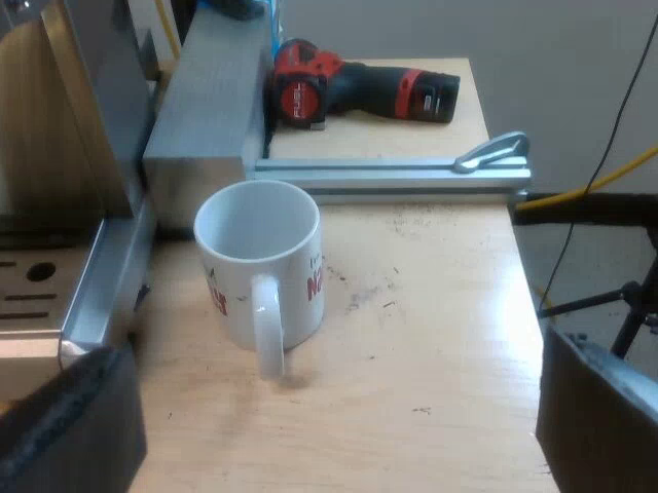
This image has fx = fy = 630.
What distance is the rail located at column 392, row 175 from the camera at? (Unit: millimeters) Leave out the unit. 557
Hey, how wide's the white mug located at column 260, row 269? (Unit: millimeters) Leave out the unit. 78
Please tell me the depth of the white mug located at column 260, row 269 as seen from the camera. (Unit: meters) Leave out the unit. 0.387
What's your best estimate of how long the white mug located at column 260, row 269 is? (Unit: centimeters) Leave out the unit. 12.5
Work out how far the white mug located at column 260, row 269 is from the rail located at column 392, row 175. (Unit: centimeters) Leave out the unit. 21.1
